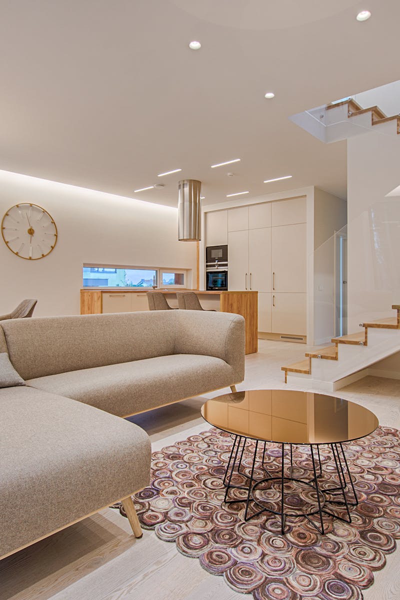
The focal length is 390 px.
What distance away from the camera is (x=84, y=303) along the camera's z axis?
6551 millimetres

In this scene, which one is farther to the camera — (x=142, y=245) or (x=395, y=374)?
(x=142, y=245)

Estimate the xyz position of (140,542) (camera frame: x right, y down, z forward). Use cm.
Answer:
(-22, 90, 145)

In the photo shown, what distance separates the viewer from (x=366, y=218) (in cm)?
380

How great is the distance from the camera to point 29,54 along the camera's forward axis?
9.48 feet

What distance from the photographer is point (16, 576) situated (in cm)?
128

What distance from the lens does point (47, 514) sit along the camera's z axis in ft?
3.89

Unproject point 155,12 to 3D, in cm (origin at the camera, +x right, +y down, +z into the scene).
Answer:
(-28, -180, 245)

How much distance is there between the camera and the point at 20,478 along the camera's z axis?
1132 millimetres

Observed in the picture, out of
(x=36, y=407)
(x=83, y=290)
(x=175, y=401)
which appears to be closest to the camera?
(x=36, y=407)

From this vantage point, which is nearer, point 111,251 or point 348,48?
point 348,48

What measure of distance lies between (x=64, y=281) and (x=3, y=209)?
1423 mm

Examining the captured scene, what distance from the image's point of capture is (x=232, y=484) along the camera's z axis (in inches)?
74.0

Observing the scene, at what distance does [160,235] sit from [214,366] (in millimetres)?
5602

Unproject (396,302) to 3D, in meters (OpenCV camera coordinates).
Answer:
(1.79, 0.02, 3.55)

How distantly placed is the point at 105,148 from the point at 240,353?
10.5 feet

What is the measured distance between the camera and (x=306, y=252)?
6820 millimetres

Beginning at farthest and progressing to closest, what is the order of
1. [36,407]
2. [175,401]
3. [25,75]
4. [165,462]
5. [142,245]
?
[142,245]
[25,75]
[175,401]
[165,462]
[36,407]

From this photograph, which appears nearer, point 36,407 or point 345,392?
point 36,407

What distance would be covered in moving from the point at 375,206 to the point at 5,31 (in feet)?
10.8

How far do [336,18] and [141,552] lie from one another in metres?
3.10

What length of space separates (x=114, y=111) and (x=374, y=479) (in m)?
3.71

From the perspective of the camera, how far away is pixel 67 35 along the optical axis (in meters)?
2.67
